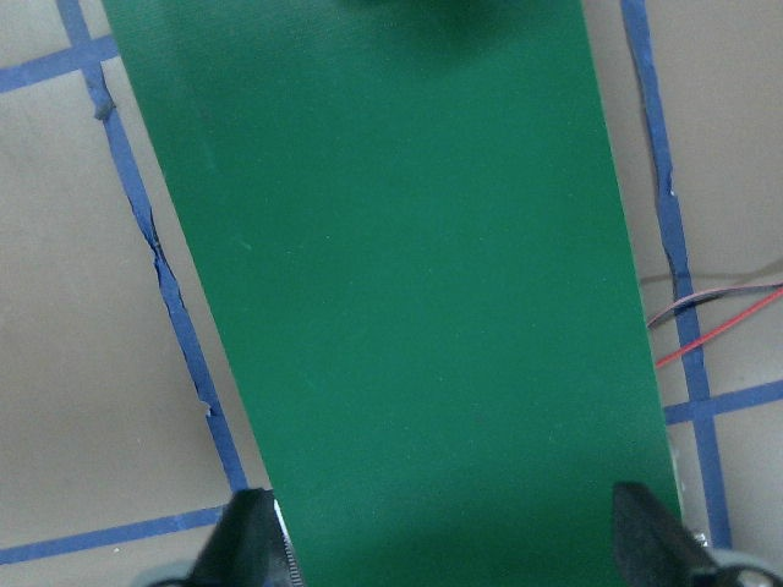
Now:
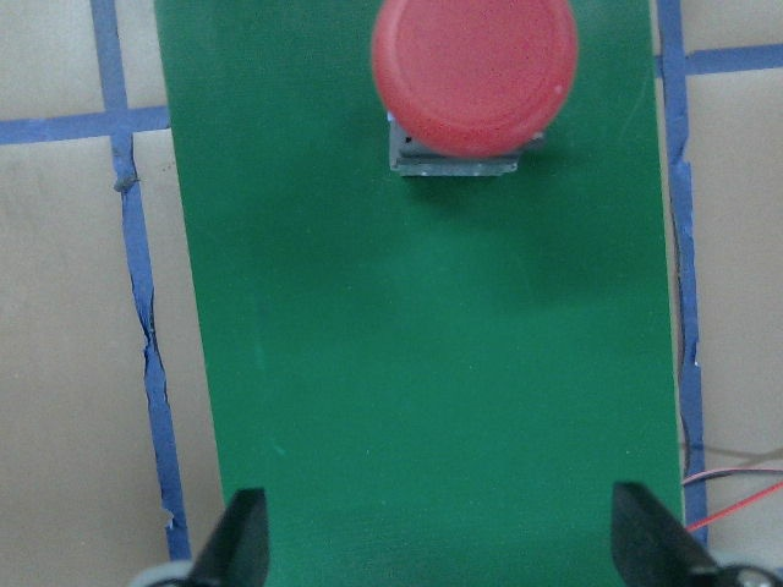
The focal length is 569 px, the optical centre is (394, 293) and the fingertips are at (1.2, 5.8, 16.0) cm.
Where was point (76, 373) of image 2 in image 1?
[100, 293]
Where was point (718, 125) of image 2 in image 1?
out of view
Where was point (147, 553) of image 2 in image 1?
[195, 440]
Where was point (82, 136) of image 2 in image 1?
[57, 74]
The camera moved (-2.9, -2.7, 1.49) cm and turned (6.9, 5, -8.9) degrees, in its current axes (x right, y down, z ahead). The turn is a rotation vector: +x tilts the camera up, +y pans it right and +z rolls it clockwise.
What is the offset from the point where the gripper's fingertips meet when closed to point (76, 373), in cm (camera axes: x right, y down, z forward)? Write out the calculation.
Same point in image 1: (100, 293)
Lens distortion: small
Without the rotation = (100, 293) rotated by (-6.9, -5, 8.9) degrees = (32, 311)
Parallax in y = 311 − 373 = -62 px
Pixels from centre = 311 − 293 = 18 px
Depth = (focal length × move down − pixels from centre × move ahead) ÷ parallax = (569 × (-2.7) − 18 × 1.49) ÷ (-62) = (-1536.3 − 26.82) ÷ (-62) = -1563.12 ÷ (-62) = 25.2 cm
Right of the camera = (x − centre x) × depth ÷ focal length = (76 − 394) × 25.2 ÷ 569 = -14.1 cm
Down from the camera = (y − centre y) × depth ÷ focal length = (373 − 293) × 25.2 ÷ 569 = 3.5 cm
Offset = (right, down, depth) − fingertips = (-14.1, 3.5, 25.2) − (1.2, 5.8, 16.0) = (-15.3, -2.3, 9.2) cm
Between the fingers? no
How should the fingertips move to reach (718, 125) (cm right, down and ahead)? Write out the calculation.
Same point in image 1: out of view, so can't triangulate
Estimated depth ≈ 24.2 cm
Right of the camera = (x − centre x) × depth ÷ focal length = (718 − 394) × 24.2 ÷ 569 = 13.8 cm
Down from the camera = (y − centre y) × depth ÷ focal length = (125 − 293) × 24.2 ÷ 569 = -7.1 cm
Offset = (right, down, depth) − fingertips = (13.8, -7.1, 24.2) − (1.2, 5.8, 16.0) = (12.6, -12.9, 8.2) cm
Between the fingers? no
